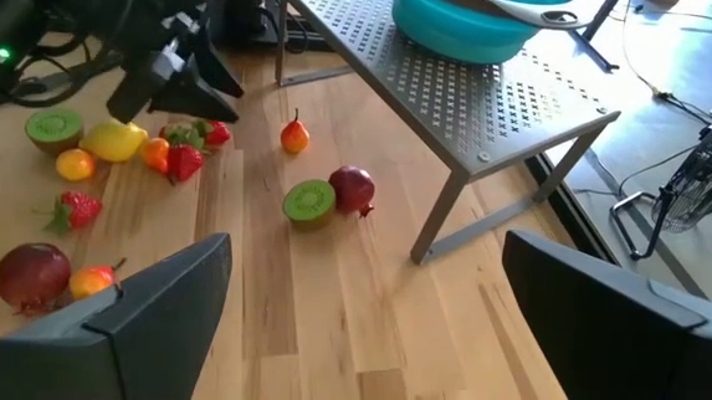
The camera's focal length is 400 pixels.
**For someone standing in front of the camera and facing it, is the bowl @ (x=471, y=19) to their left or right?**
left

**Which side edge of the image is the bowl @ (x=471, y=19) close to, left or right?**
right

